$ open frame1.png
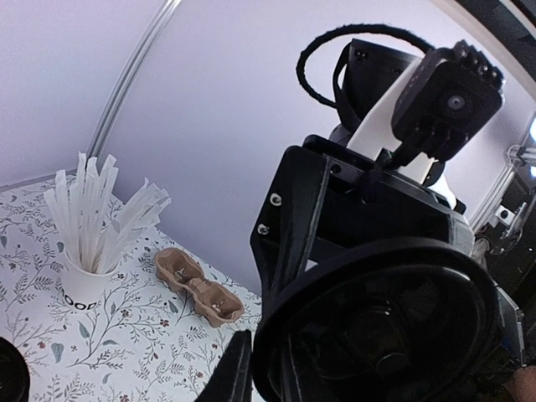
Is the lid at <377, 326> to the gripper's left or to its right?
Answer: Right
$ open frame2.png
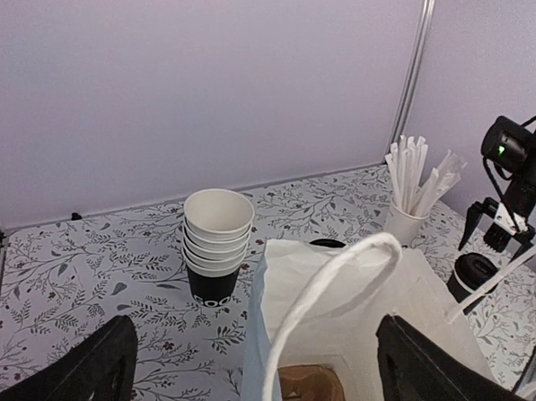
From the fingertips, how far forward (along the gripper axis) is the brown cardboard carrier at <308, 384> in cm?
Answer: 11.5 centimetres
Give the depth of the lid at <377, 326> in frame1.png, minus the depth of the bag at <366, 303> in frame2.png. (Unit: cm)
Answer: -16.1 centimetres
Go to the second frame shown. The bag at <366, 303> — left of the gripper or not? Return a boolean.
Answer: False
